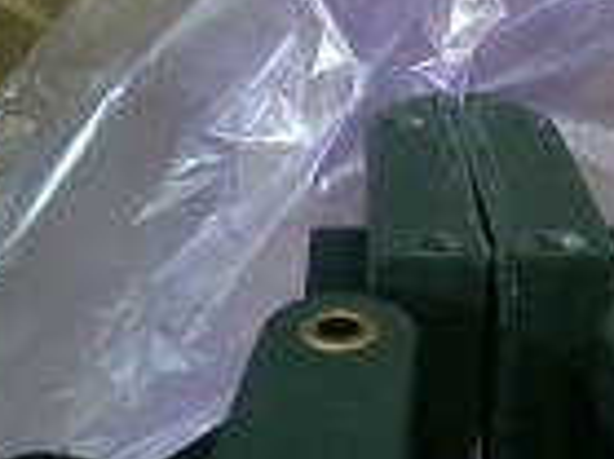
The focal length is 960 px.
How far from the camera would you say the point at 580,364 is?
7.5 centimetres

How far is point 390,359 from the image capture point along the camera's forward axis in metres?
0.068

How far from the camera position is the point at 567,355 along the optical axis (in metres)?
0.076

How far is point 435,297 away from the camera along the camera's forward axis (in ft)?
0.255
